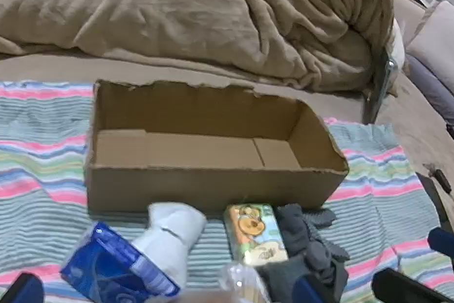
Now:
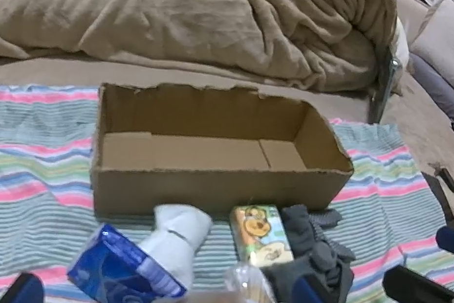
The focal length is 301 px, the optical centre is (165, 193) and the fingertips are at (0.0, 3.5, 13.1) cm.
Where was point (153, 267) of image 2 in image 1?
[147, 266]
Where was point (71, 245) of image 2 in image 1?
[64, 243]
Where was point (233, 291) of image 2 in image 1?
[227, 290]
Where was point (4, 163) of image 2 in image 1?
out of view
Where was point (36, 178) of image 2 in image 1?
[29, 175]
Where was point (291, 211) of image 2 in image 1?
[285, 210]
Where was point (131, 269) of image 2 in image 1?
[125, 267]
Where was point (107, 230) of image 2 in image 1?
[101, 228]
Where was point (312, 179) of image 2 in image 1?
[307, 178]
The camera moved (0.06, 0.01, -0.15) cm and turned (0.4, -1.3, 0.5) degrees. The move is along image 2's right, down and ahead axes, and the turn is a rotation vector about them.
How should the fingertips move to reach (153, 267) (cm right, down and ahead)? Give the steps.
Match in image 1: (147, 266)
Lens distortion: small
Without the rotation = (147, 266) rotated by (-0.4, 1.3, -0.5) degrees = (154, 268)
Parallax in x = 154 - 153 = 1 px, too small to triangulate
Depth ≈ 18.7 cm
Right of the camera = (x - centre x) * depth / focal length = (153 - 165) * 18.7 / 301 = -0.7 cm
Down from the camera = (y - centre y) * depth / focal length = (267 - 193) * 18.7 / 301 = 4.6 cm
From the fingertips = (right, down, depth) - fingertips = (-0.7, 4.6, 18.7) - (0.0, 3.5, 13.1) = (-0.7, 1.1, 5.6) cm
Would closing now pinch that exact spot? no
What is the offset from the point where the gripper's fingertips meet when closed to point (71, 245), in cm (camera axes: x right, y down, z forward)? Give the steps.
Match in image 1: (64, 243)
Lens distortion: small
Without the rotation = (64, 243) rotated by (-0.4, 1.3, -0.5) degrees = (72, 246)
Parallax in x = 72 - 71 = 1 px, too small to triangulate
Depth ≈ 24.4 cm
Right of the camera ≈ -8.0 cm
Down from the camera ≈ 4.5 cm
From the fingertips = (right, down, depth) - fingertips = (-8.0, 4.5, 24.4) - (0.0, 3.5, 13.1) = (-8.0, 1.0, 11.3) cm
Would closing now pinch that exact spot? no
